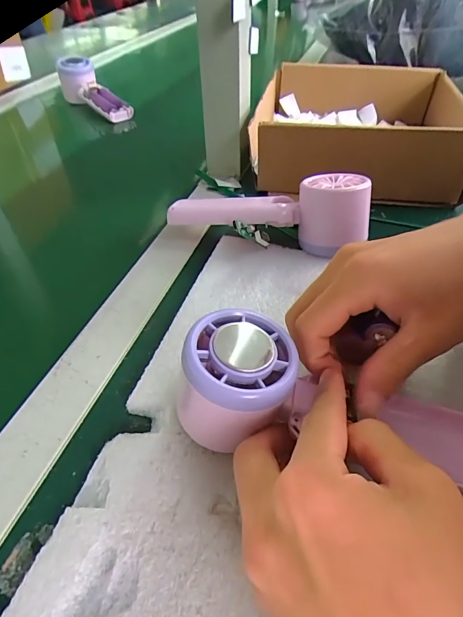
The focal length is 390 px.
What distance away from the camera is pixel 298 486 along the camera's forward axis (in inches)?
4.90

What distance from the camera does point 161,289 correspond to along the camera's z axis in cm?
30.9

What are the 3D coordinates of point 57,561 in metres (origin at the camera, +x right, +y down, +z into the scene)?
(-0.077, 0.111, 0.169)

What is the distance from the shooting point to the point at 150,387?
0.759 ft

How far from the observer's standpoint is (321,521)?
0.118 metres

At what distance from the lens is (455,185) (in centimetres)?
36.4

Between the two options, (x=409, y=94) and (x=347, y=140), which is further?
(x=409, y=94)

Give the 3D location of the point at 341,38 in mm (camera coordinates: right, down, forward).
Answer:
(194, -475, 678)

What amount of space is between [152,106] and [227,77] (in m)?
0.635

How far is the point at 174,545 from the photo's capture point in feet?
0.574

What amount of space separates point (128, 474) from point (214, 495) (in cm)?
4.5

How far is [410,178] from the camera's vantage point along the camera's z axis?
371 millimetres

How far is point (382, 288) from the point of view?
179 millimetres

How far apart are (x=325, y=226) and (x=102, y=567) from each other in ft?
0.842

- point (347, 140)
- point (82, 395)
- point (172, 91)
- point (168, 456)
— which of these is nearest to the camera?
point (168, 456)

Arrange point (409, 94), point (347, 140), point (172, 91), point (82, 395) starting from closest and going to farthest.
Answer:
point (82, 395), point (347, 140), point (409, 94), point (172, 91)

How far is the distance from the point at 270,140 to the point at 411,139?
12.6cm

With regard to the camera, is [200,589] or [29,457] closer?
[200,589]

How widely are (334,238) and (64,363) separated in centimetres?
21.8

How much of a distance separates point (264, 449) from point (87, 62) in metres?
0.672

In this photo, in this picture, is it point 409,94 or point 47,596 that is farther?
point 409,94

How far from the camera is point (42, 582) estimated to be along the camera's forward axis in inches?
6.47

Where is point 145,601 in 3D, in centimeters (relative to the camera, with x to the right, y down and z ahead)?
(-3.6, 12.3, 16.1)
